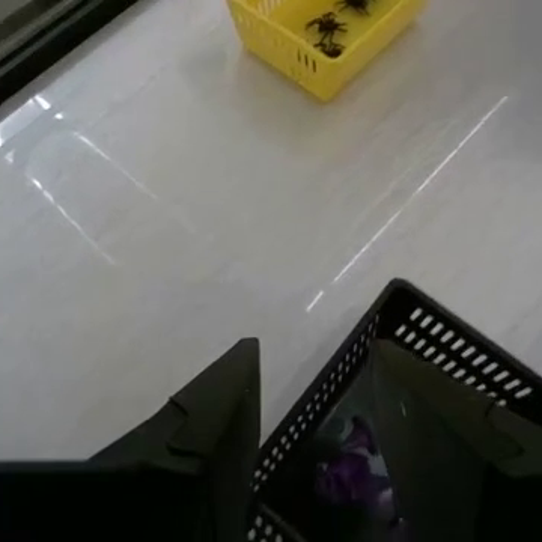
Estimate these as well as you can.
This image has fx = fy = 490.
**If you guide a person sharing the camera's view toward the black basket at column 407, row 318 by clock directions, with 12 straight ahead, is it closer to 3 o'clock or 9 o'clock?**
3 o'clock

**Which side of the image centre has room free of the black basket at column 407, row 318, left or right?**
left

